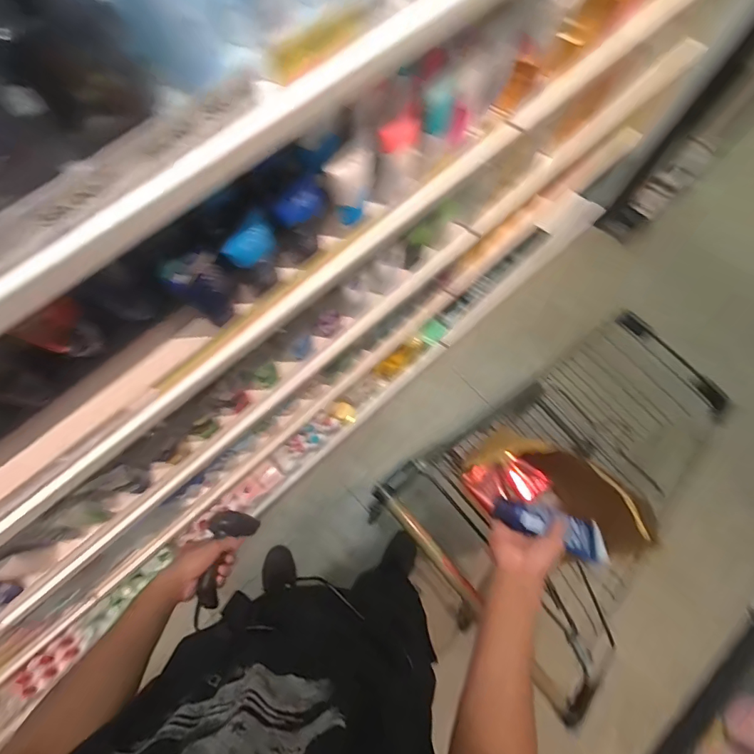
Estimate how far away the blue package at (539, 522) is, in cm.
71.5
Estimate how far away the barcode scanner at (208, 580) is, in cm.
82.9
